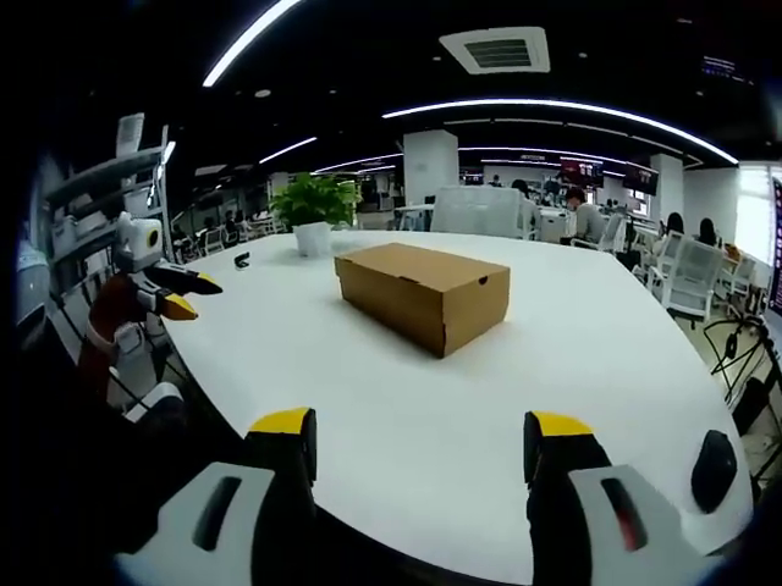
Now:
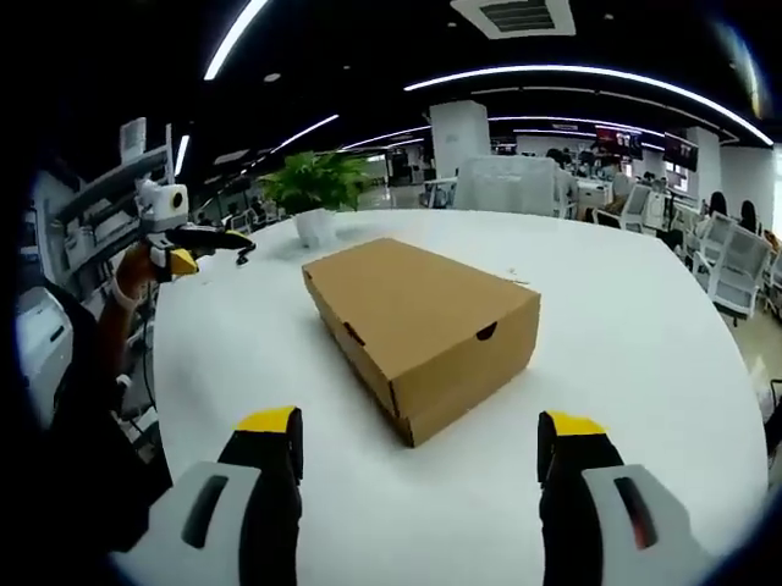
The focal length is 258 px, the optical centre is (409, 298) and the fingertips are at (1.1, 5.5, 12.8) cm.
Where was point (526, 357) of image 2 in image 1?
[504, 309]
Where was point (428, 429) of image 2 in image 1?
[453, 343]
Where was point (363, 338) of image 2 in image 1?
[414, 281]
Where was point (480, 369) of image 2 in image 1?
[480, 305]
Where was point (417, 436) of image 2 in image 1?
[447, 343]
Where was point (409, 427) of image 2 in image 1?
[444, 334]
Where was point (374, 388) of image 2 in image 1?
[408, 322]
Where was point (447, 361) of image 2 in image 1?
[466, 292]
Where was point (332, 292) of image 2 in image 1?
[376, 266]
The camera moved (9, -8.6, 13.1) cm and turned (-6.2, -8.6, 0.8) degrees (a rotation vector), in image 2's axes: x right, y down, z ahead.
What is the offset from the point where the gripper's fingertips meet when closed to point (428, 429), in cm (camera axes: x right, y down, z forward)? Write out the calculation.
Match in image 1: (453, 343)
Lens distortion: too large to triangulate
Estimated depth ≈ 19.2 cm
Right of the camera ≈ 1.6 cm
Down from the camera ≈ 10.8 cm
From the fingertips = (right, down, depth) - fingertips = (1.6, 10.8, 19.2) - (1.1, 5.5, 12.8) = (0.5, 5.3, 6.4) cm
Between the fingers? no
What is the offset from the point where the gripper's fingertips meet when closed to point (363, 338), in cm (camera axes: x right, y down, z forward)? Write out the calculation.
Match in image 1: (414, 281)
Lens distortion: small
Without the rotation = (414, 281) rotated by (6.2, 8.6, -0.8) degrees = (453, 252)
Shift in x = 453 - 363 = 90 px
Pixels from centre = 453 - 409 = 44 px
Depth = (focal length × move right - pixels from centre × move ahead) / shift = (258 × 9 - 44 × 13.1) / 90 = (2322 - 576.4) / 90 = 1745.6 / 90 = 19.4 cm
Right of the camera = (x - centre x) × depth / focal length = (363 - 409) × 19.4 / 258 = -3.5 cm
Down from the camera = (y - centre y) × depth / focal length = (338 - 298) × 19.4 / 258 = 3.0 cm
From the fingertips = (right, down, depth) - fingertips = (-3.5, 3.0, 19.4) - (1.1, 5.5, 12.8) = (-4.6, -2.5, 6.6) cm
Between the fingers? no
